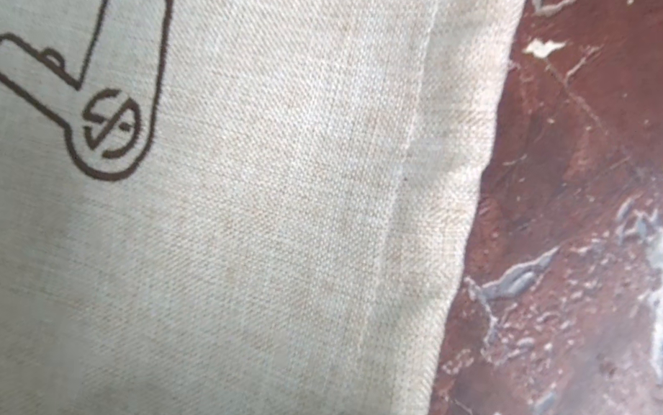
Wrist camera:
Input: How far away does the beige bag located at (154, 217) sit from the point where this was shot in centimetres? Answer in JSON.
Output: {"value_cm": 12.9}
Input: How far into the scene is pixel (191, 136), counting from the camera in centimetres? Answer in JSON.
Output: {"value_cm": 12.7}
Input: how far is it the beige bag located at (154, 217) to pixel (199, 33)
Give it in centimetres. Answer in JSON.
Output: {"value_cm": 4.7}
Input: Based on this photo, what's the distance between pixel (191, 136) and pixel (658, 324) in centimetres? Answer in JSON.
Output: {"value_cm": 12.4}
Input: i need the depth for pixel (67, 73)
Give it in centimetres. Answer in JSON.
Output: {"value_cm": 13.2}
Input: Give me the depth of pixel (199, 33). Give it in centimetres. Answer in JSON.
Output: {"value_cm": 12.6}
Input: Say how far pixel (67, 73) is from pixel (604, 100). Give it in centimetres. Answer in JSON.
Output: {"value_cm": 14.1}
